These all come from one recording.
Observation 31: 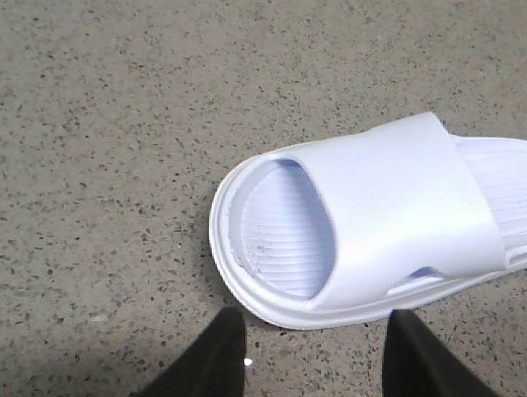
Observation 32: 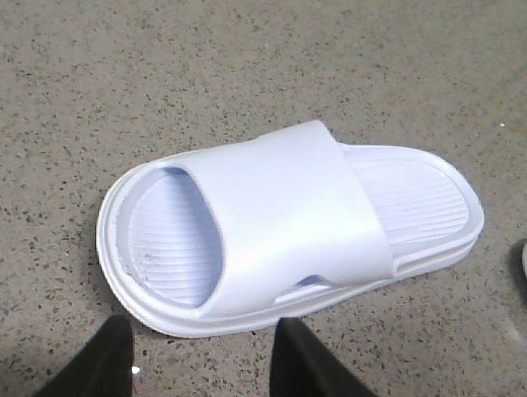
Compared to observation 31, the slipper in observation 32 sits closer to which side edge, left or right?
left
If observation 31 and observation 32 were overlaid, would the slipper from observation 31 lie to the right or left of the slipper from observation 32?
right
